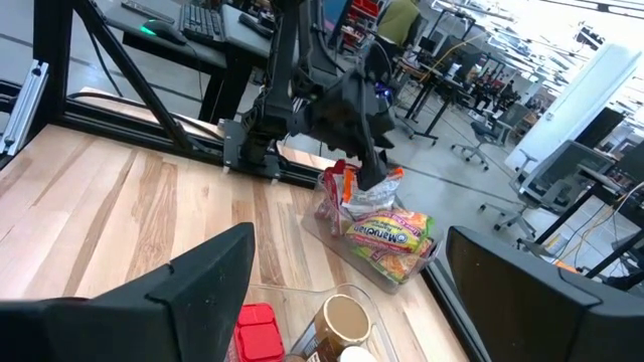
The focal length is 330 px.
I need to point straight at the red box at (x=258, y=338). How much left/right, how much up/down? 74 mm to the left and 203 mm down in the gripper frame.
How far should I advance the hand so its fingertips are level with the red box at (x=258, y=338)? Around 153 mm forward.
